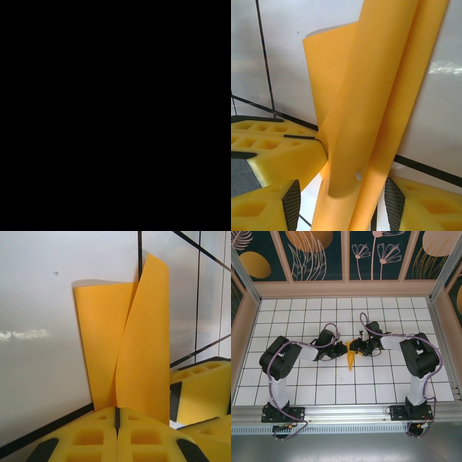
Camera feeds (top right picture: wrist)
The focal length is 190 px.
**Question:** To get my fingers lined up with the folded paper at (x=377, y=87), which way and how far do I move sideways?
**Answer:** Maybe 1.2cm right.

